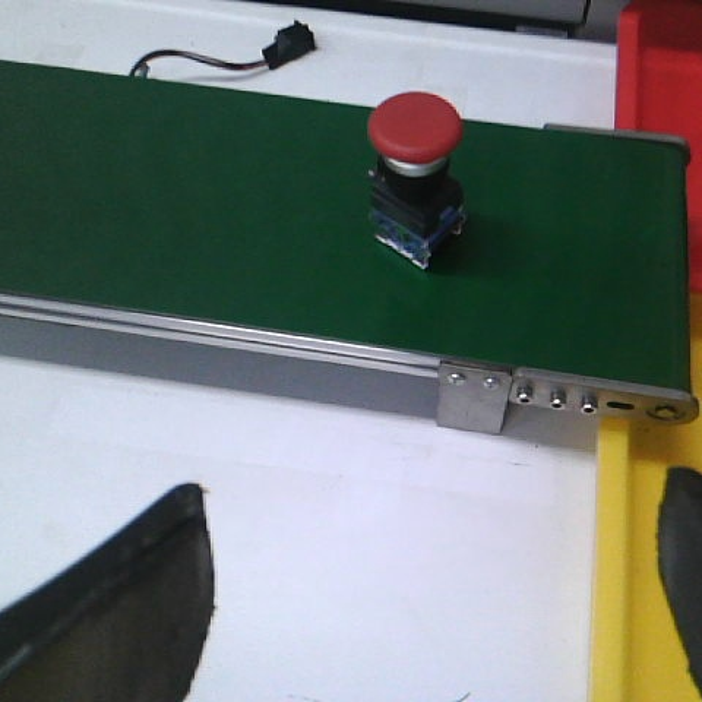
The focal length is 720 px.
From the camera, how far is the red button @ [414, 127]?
around 293 millimetres
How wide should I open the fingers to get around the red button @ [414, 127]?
around 37 millimetres
